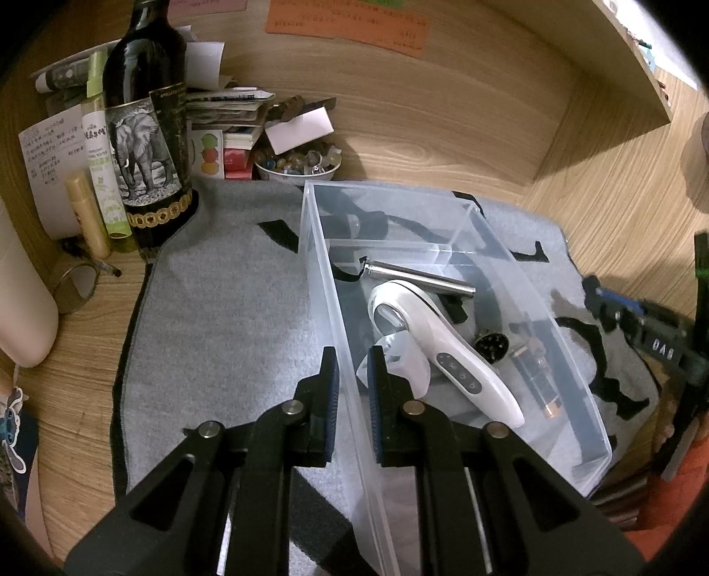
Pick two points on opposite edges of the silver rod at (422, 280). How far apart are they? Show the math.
Actual span ~ 10.3 cm
Edge pixels: (363, 266), (474, 293)
Span in pixels = sqrt((474 - 363)**2 + (293 - 266)**2) = 114 px
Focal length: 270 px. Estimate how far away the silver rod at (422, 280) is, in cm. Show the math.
Distance from the camera = focal length * actual span / span in pixels = 270 * 10.3 / 114 = 24.4 cm
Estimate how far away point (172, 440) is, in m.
0.12
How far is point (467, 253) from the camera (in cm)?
25.0
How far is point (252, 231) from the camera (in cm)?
24.7
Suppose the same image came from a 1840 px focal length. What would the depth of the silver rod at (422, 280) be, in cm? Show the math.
Distance from the camera = focal length * actual span / span in pixels = 1840 * 10.3 / 114 = 166.2 cm
